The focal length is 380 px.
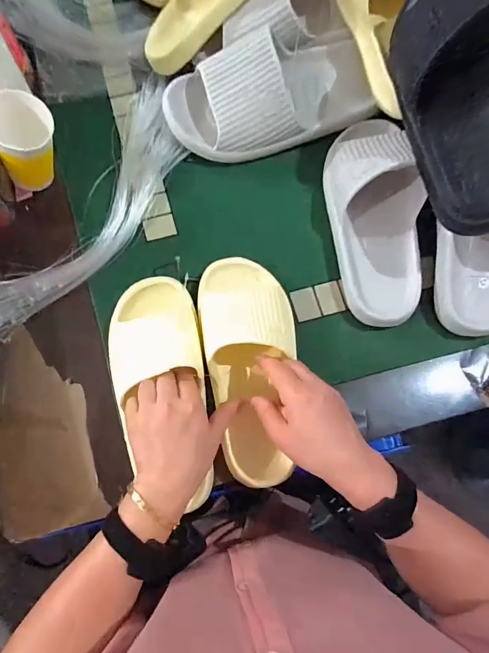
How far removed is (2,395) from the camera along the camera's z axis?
1.365 ft

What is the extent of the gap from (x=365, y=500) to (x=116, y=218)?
1.368 feet

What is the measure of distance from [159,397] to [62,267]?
0.708 feet

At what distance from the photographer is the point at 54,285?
1.480 ft

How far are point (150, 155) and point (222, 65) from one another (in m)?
0.126

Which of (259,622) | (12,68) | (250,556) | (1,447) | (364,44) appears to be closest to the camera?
(259,622)

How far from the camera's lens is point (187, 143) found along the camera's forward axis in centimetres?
51.6

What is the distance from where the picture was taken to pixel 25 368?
428 millimetres

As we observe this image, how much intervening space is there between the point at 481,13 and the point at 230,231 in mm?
288

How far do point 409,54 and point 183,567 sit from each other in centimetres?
55.4

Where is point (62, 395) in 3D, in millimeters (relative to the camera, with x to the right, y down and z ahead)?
(-213, 82, 421)

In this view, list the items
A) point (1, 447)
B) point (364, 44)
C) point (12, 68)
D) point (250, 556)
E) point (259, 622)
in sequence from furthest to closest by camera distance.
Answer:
point (364, 44) > point (12, 68) > point (1, 447) > point (250, 556) > point (259, 622)

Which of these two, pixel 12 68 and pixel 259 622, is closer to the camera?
pixel 259 622

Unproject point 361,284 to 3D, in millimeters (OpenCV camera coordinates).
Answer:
(136, -43, 472)

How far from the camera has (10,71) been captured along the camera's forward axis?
1.442 feet

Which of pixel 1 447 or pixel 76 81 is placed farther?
pixel 76 81

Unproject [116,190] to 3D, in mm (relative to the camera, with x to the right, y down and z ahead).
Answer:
(-161, -161, 495)

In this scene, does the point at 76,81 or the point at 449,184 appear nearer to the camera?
the point at 449,184

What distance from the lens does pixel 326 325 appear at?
47.1cm

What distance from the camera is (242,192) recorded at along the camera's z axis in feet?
1.705

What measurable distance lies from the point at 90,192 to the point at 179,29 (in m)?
0.222

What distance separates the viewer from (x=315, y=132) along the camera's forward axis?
1.744 feet

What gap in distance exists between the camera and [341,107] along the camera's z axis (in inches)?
21.21
